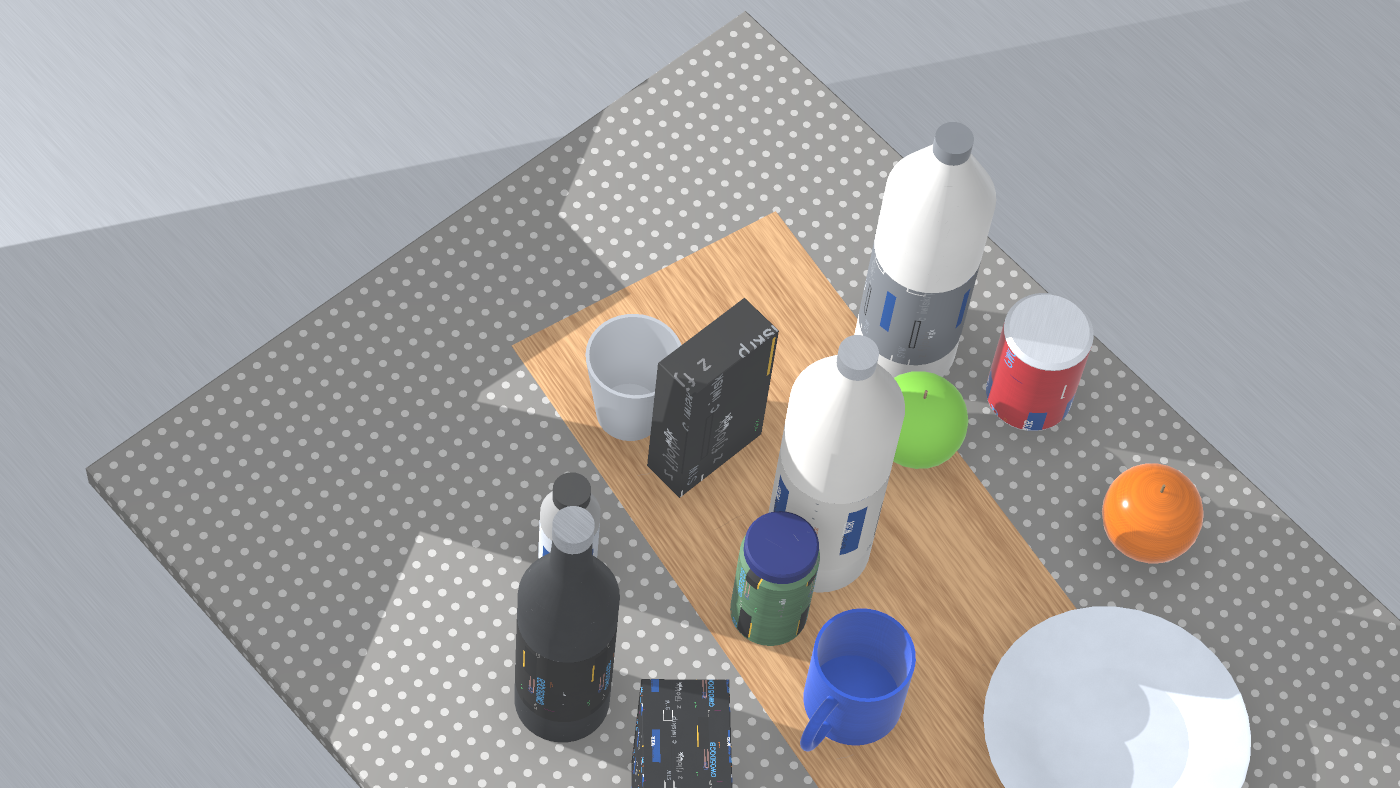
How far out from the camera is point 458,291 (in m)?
2.648

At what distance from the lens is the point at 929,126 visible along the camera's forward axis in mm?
3789

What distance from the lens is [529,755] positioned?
2441 mm

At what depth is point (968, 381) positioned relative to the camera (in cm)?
263.7

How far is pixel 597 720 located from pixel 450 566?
0.609ft

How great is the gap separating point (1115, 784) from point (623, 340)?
538mm

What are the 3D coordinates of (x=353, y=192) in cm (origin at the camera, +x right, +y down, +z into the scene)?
(-41.2, -23.9, 368.7)

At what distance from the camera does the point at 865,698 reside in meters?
2.391

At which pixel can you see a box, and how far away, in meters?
[711, 397], 2.448 meters

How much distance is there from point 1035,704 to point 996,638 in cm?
6.7

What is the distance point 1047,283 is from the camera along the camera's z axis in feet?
12.098

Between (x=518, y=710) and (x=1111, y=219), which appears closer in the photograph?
(x=518, y=710)

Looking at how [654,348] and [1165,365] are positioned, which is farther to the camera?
[1165,365]

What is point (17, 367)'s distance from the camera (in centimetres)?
353.9

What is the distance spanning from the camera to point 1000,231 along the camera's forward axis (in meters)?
3.720

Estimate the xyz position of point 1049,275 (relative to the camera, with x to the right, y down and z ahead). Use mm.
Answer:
(416, -141, 3693)

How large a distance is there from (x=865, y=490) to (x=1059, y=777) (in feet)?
0.943

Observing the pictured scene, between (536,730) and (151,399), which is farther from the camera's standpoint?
(151,399)
